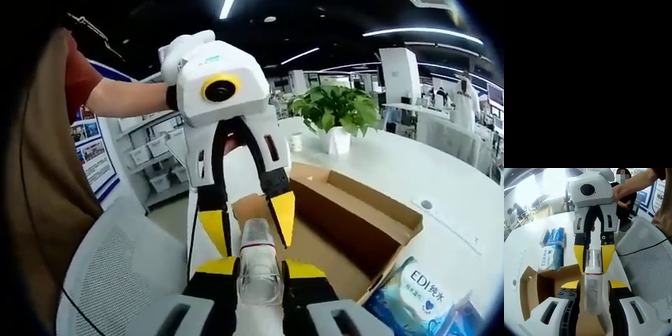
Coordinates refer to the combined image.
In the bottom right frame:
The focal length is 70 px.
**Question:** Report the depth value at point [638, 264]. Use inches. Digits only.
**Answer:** 10.0

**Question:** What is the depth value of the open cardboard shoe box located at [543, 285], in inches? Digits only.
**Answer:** 8.1

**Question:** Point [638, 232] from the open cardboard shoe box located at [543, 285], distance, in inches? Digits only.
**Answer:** 16.3

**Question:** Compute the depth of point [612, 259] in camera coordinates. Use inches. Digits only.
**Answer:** 13.1

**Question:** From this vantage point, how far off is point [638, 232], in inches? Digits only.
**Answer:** 9.8

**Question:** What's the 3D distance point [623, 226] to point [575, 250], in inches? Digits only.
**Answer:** 44.0

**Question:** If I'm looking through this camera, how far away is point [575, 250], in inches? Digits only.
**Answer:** 5.3

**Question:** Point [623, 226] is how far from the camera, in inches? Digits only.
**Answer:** 39.7

